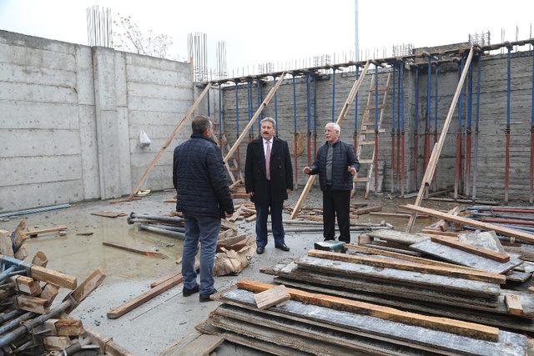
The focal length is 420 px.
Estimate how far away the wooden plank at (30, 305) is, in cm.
276.5
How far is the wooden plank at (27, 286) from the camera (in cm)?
276.8
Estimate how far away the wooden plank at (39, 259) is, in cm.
310.2
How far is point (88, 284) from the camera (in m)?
2.771
